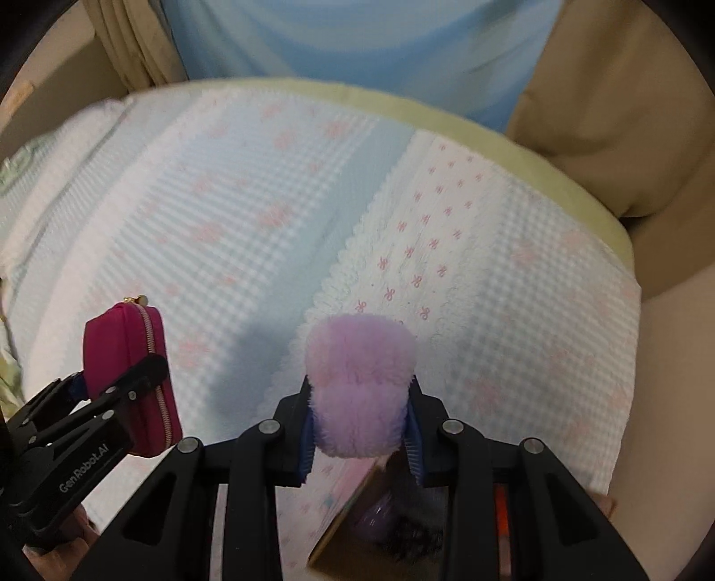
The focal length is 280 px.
Which is closer to where the photo was taken from, the point at <405, 526> or the point at <399, 231>?
point at <405, 526>
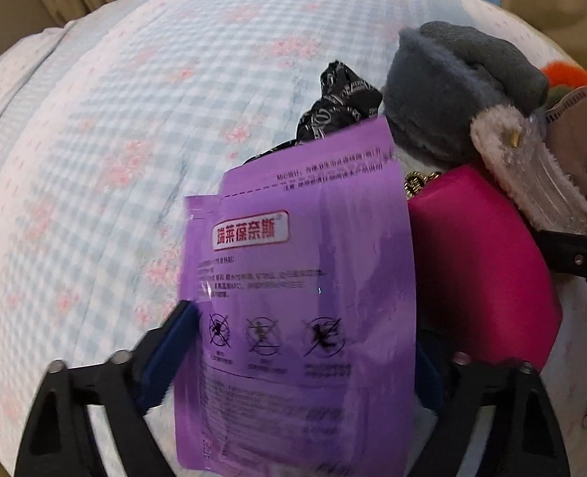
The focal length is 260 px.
Which is closer to where the photo was taken from, the point at <209, 172> or the point at <212, 357>?
point at <212, 357>
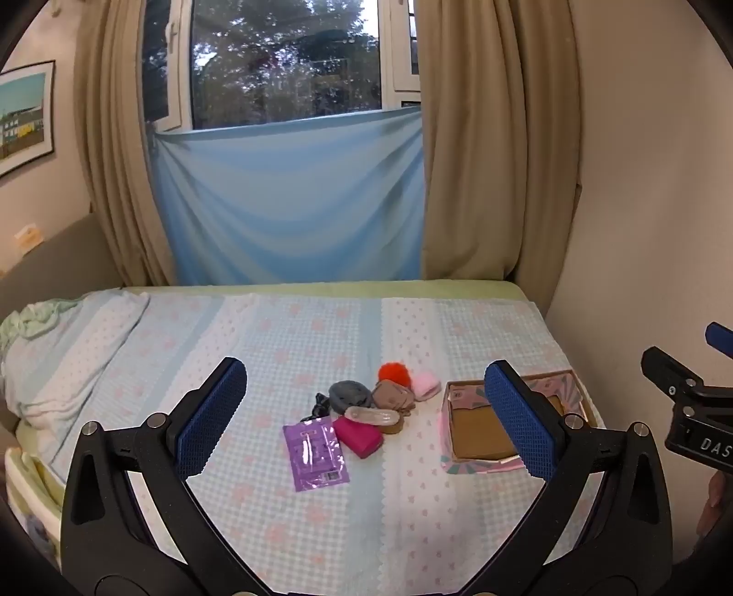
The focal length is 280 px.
Which is closer to where the photo was taken from, the point at <429, 101> or the point at <387, 201>?
point at <429, 101>
